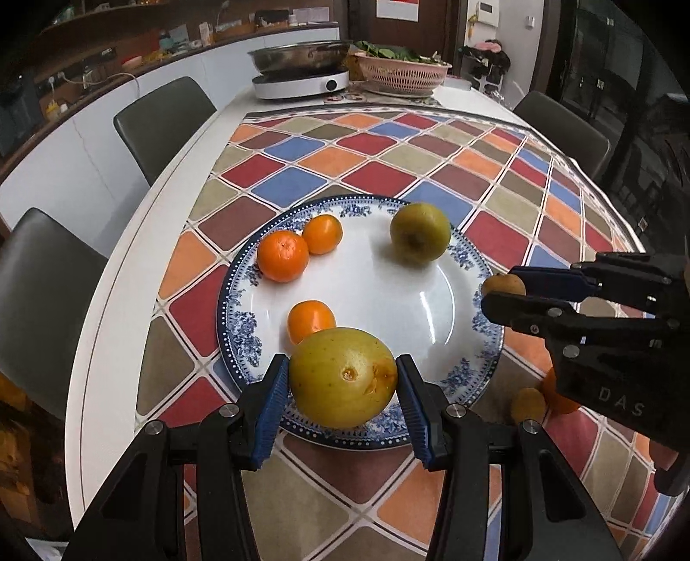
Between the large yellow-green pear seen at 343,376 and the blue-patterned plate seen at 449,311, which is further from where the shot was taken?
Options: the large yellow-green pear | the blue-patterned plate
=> the blue-patterned plate
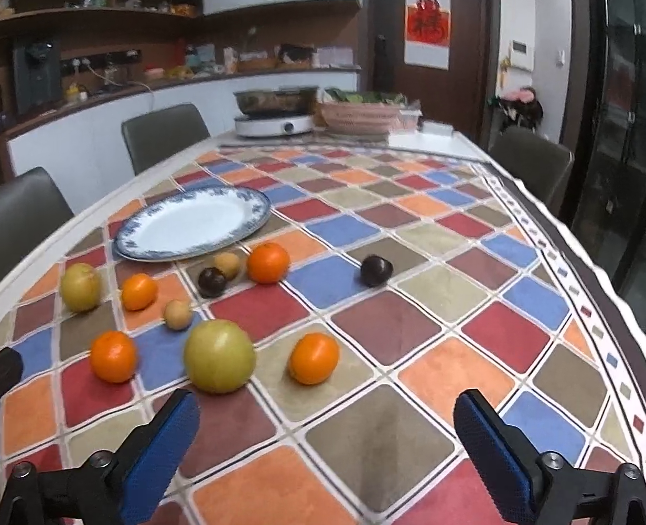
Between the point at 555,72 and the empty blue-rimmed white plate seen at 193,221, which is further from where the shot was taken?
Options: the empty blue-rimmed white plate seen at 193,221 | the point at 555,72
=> the point at 555,72
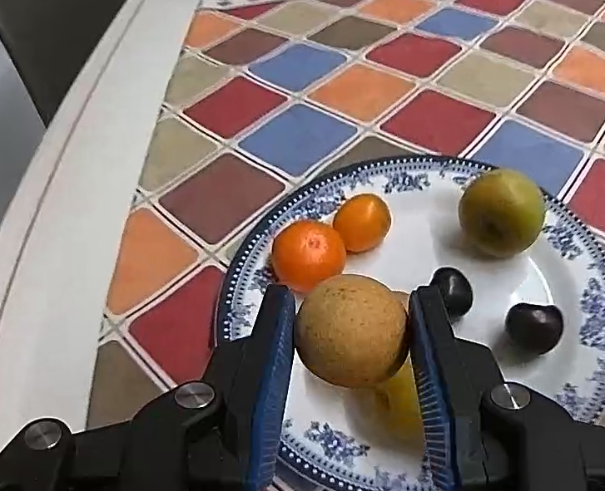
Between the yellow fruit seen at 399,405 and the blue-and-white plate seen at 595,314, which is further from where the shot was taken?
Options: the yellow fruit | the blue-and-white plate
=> the blue-and-white plate
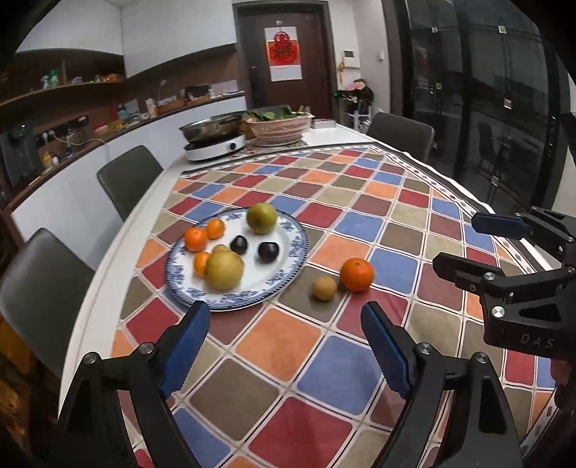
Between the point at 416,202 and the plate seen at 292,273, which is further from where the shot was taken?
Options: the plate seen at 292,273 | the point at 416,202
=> the point at 416,202
